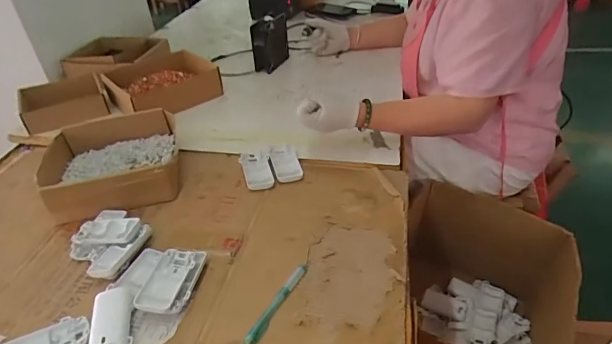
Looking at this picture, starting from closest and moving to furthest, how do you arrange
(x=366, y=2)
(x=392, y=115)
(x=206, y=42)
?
(x=392, y=115), (x=206, y=42), (x=366, y=2)

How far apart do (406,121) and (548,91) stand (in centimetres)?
29.8

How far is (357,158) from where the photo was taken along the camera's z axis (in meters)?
0.75

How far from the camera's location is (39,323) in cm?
51.4

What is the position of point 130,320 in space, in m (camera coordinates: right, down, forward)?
(-0.208, 0.176, 0.504)

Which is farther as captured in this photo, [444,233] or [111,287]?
[444,233]

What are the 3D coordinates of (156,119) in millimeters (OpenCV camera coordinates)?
(-272, -95, 775)

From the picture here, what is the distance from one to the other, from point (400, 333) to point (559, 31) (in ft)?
2.00

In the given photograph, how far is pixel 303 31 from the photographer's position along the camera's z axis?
1040mm

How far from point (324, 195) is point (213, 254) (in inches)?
7.72

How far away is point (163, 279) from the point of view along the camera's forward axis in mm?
529

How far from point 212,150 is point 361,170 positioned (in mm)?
278

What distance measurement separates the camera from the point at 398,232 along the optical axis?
1.999ft

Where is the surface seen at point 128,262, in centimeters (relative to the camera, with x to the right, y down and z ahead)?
(-23.6, 12.0, 56.5)

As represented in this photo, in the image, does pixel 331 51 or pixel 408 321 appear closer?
pixel 408 321

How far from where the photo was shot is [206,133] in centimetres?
81.7

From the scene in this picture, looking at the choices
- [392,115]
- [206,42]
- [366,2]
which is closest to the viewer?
[392,115]

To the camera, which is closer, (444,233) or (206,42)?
(444,233)

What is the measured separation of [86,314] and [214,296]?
157 millimetres

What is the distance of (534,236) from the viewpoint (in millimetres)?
802

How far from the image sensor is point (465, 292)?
2.978 ft

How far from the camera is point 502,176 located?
0.84m

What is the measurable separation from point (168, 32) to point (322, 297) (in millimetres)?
1020
